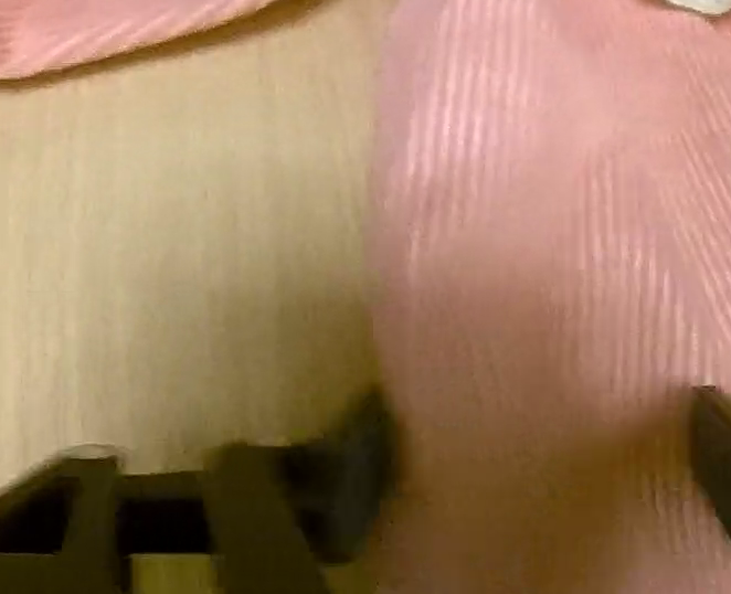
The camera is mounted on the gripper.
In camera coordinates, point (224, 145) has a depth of 23.1 cm.
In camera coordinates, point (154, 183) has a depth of 22.2 cm.
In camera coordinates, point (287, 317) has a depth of 21.0 cm.
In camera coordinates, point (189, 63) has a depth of 24.3 cm.
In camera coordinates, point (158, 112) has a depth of 23.3 cm.
